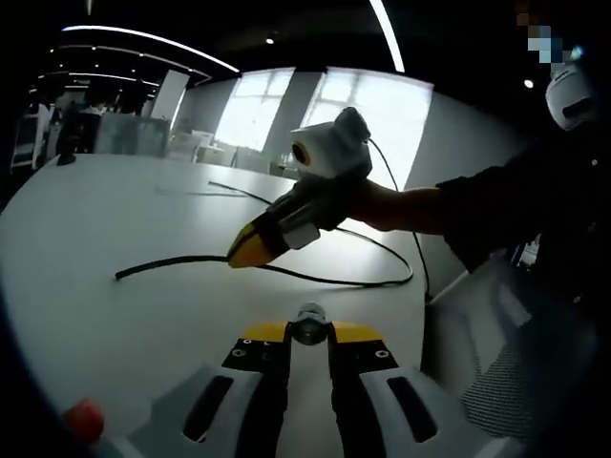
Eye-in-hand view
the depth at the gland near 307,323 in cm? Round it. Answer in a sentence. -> From where the picture was taken, the gland near 307,323 is about 11 centimeters away.
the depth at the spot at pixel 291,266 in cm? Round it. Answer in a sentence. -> From where the picture was taken, the spot at pixel 291,266 is about 31 centimeters away.
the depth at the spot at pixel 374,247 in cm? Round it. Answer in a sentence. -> From where the picture was taken, the spot at pixel 374,247 is about 60 centimeters away.
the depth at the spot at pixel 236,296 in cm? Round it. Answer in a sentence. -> From where the picture was taken, the spot at pixel 236,296 is about 20 centimeters away.
